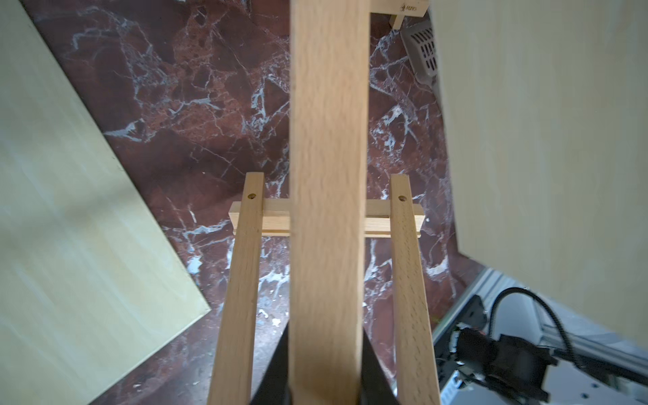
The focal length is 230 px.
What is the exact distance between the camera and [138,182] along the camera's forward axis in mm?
240

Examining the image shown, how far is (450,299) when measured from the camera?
461 millimetres

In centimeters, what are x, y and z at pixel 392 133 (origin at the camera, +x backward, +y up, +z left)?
(-40.2, 11.3, -12.4)

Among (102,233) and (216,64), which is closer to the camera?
(102,233)

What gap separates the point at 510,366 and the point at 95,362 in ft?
1.746

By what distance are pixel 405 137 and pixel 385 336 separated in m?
0.328

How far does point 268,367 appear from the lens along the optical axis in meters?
0.068

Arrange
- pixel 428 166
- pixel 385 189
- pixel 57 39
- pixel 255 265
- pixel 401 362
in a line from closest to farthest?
1. pixel 401 362
2. pixel 255 265
3. pixel 57 39
4. pixel 385 189
5. pixel 428 166

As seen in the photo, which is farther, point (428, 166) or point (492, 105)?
point (428, 166)

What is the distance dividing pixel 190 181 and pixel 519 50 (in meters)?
0.322

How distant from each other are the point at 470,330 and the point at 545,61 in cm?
44.9

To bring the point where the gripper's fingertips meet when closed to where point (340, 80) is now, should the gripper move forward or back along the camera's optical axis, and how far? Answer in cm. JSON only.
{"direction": "back", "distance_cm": 4.2}

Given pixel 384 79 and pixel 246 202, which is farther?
pixel 384 79

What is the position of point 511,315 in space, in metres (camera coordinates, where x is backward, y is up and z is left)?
(-0.559, -0.263, -0.468)

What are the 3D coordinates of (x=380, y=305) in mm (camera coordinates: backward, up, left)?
(-379, -162, -96)

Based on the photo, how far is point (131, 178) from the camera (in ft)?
0.779

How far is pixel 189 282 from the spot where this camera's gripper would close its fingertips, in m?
0.219

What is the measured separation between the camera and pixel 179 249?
0.255m

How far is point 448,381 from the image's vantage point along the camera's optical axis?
429mm

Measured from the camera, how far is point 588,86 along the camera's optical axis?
0.146 metres

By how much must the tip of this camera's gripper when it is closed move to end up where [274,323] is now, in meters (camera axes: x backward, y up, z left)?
(-0.205, -0.100, 0.064)

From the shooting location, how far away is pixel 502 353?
0.372 metres

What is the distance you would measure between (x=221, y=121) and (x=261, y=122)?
0.048 meters

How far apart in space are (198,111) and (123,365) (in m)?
0.256

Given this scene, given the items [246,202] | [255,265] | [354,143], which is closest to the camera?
[354,143]

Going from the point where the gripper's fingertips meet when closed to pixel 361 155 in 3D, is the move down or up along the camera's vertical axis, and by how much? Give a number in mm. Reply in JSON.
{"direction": "up", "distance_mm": 61}

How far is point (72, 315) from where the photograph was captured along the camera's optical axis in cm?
20.4
